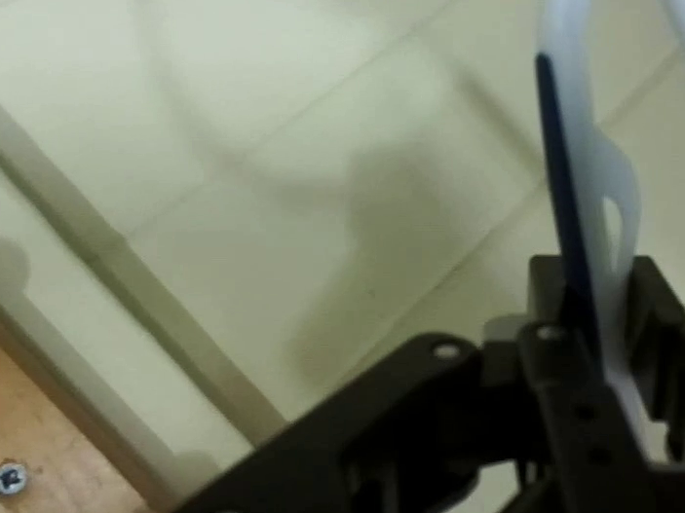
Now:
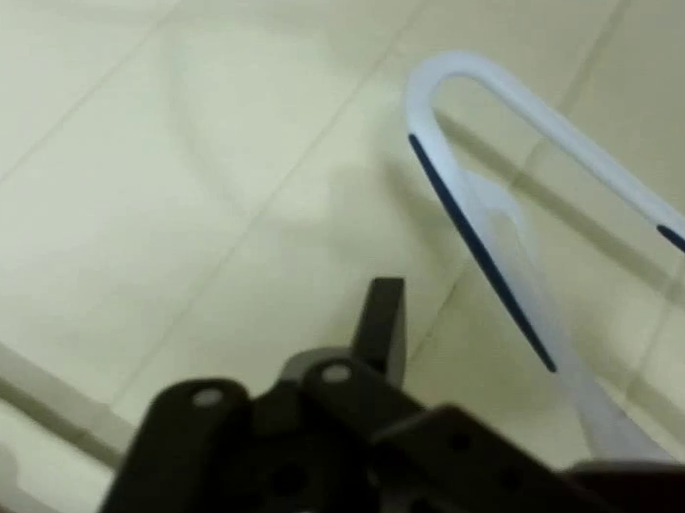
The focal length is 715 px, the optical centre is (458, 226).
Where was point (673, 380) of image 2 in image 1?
hidden
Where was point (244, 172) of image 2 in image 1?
[320, 43]
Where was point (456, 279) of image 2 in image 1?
[496, 220]
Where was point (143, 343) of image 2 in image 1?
[177, 184]
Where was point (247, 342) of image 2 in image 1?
[281, 217]
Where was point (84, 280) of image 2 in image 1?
[132, 101]
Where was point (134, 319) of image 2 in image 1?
[174, 158]
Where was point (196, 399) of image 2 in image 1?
on the gripper
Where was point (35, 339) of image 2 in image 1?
[68, 145]
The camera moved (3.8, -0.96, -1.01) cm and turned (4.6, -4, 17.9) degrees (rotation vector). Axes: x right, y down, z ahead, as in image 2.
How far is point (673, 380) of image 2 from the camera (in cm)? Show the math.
In image 1: hidden, so can't triangulate
Estimated depth: about 30.7 cm
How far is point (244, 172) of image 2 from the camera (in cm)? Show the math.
In image 1: (320, 43)
Lens distortion: small
Corrected for the turn = (320, 43) rotated by (-4.6, 4, -17.9) degrees = (333, 146)
Parallax in x = 333 - 244 = 89 px
Pixels from centre = 333 - 458 = -125 px
Depth = (focal length * move right - pixels from centre * move ahead) / parallax = (715 * 3.8 - (-125) * (-1.01)) / 89 = (2717 - 126.25) / 89 = 2590.75 / 89 = 29.1 cm
